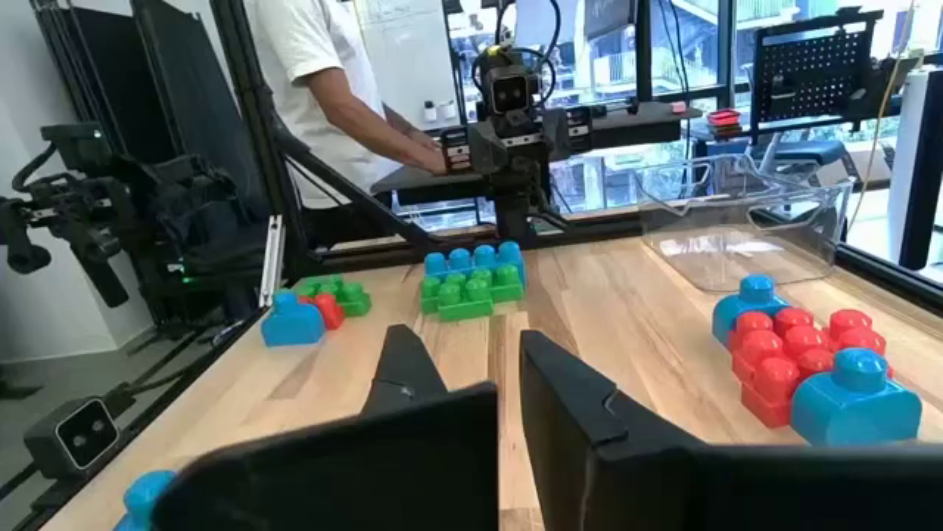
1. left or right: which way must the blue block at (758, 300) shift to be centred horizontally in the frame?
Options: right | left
left
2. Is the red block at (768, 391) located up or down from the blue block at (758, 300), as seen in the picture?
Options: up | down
down
